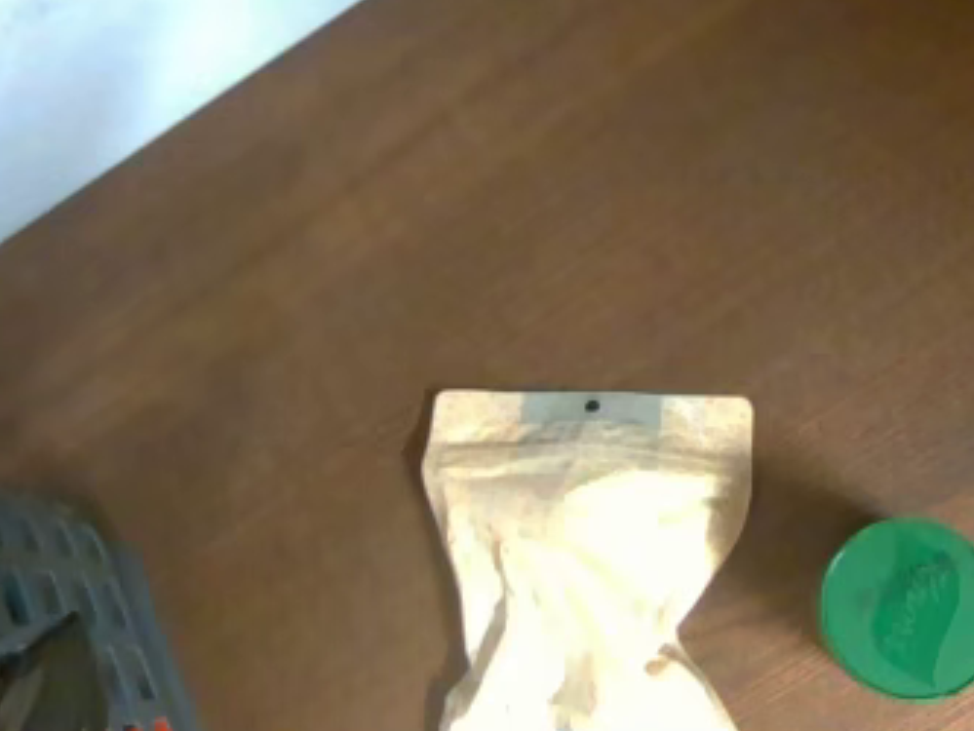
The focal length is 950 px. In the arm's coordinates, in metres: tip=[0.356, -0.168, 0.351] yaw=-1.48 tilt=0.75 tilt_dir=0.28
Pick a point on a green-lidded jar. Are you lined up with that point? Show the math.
Green-lidded jar: pixel (914, 612)
Going straight down, the gripper lands at: (741, 623)
Offset right in the image ~ 0.067 m
Offset up in the image ~ 0.005 m
Image right, in the arm's axes = (cos(yaw), sin(yaw)) = (cos(-1.48), sin(-1.48)) = (0.091, -0.996)
Image up, in the arm's axes = (-sin(yaw), cos(yaw)) = (0.996, 0.091)
Move = offset right * image right + offset up * image up = 0.067 * (0.091, -0.996) + 0.005 * (0.996, 0.091) = (0.011, -0.066) m
Target = tip + move = (0.356, -0.168) + (0.011, -0.066) = (0.367, -0.234) m
Length of the move = sqrt(0.011**2 + (-0.066)**2) = 0.067 m
Lined up (within 0.02 m)? 0.067 >= 0.02, so no
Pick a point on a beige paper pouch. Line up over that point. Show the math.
Beige paper pouch: pixel (589, 480)
Going straight down, the gripper lands at: (741, 623)
Offset right in the image ~ -0.065 m
Offset up in the image ~ 0.061 m
Image right, in the arm's axes = (cos(yaw), sin(yaw)) = (cos(-1.48), sin(-1.48)) = (0.091, -0.996)
Image up, in the arm's axes = (-sin(yaw), cos(yaw)) = (0.996, 0.091)
Move = offset right * image right + offset up * image up = -0.065 * (0.091, -0.996) + 0.061 * (0.996, 0.091) = (0.055, 0.070) m
Target = tip + move = (0.356, -0.168) + (0.055, 0.070) = (0.411, -0.098) m
Length of the move = sqrt(0.055**2 + 0.070**2) = 0.089 m
Lined up already (within 0.02 m)? 0.089 >= 0.02, so no
